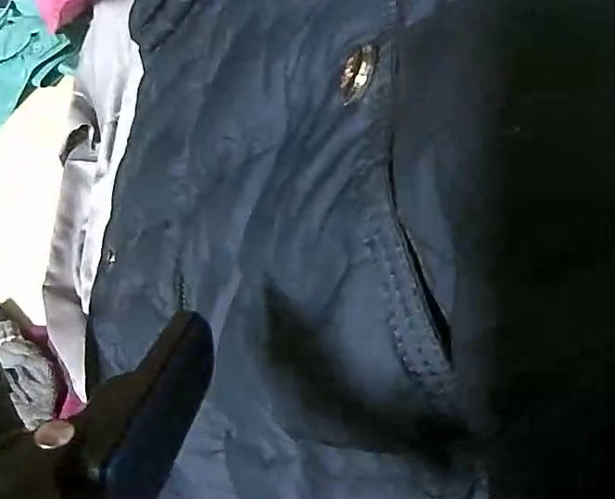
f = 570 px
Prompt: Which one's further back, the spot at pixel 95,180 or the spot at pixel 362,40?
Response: The spot at pixel 95,180

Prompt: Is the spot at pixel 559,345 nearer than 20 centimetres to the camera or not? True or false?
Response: True

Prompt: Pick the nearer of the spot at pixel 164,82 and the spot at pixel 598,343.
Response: The spot at pixel 598,343

